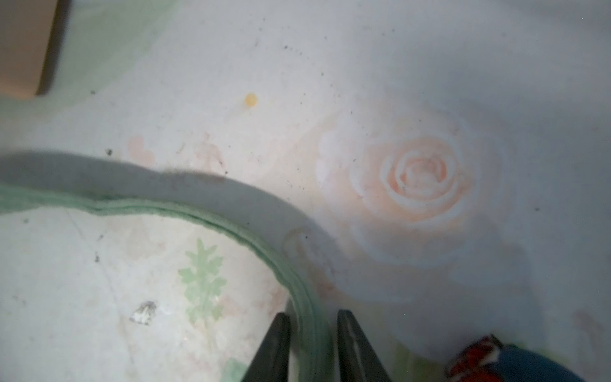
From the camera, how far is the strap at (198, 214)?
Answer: The camera is 10.1cm from the strap at (198, 214).
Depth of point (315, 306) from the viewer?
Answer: Roughly 9.4cm from the viewpoint.
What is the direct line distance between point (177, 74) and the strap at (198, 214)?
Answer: Looks like 6.7cm.
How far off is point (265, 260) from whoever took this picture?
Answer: I'd say 9.9cm.
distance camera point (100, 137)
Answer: Looks like 10.6cm.
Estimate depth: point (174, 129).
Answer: About 10.5cm.
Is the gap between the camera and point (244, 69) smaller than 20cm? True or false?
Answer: true
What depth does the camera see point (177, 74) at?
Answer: I'd say 10.7cm.
